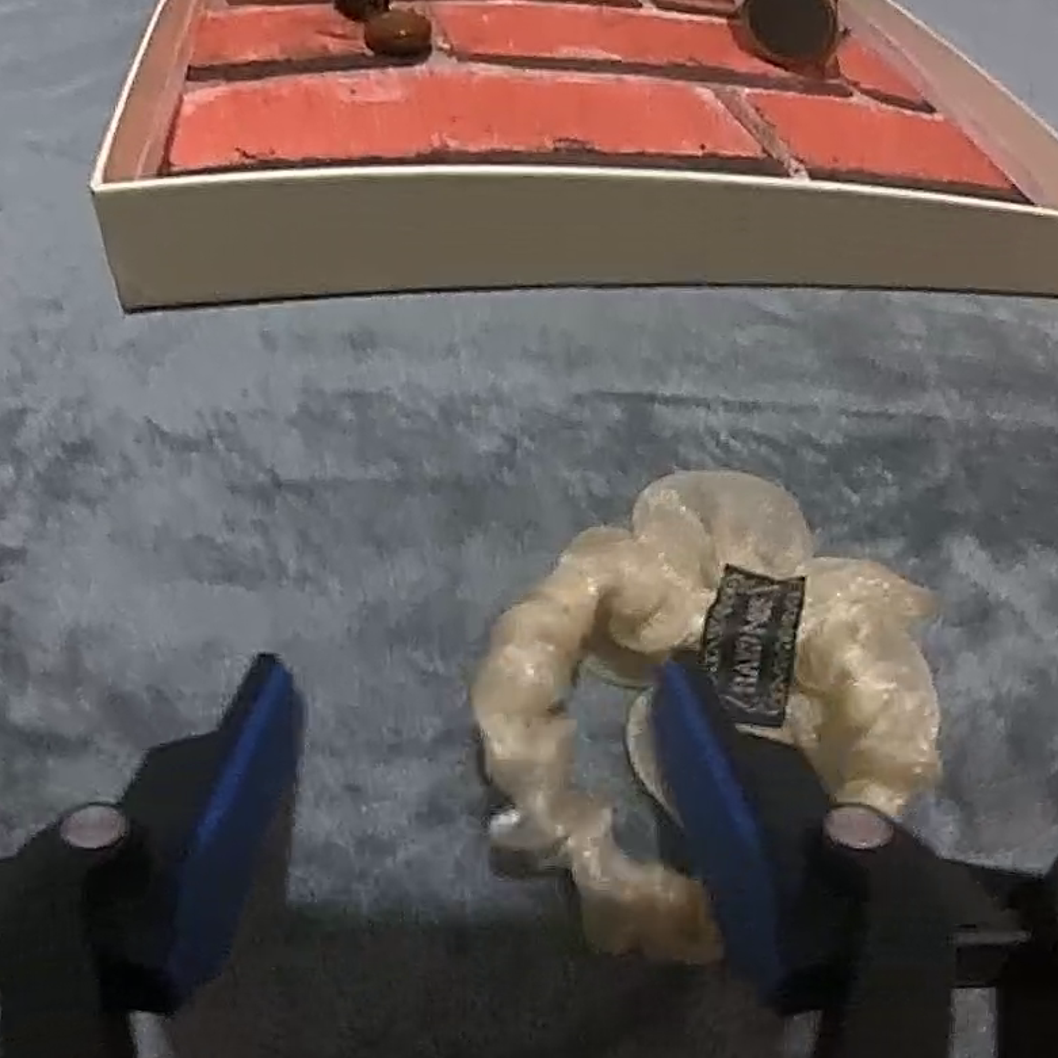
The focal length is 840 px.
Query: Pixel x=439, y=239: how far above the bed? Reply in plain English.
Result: It's 1.6 centimetres up.
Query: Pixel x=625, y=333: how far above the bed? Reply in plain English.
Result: Its height is 0.0 centimetres.
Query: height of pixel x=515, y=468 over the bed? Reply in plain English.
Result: It's 0.0 centimetres up.
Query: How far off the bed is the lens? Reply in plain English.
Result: It's 13.1 centimetres up.
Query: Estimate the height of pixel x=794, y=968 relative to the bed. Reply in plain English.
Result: Its height is 5.8 centimetres.
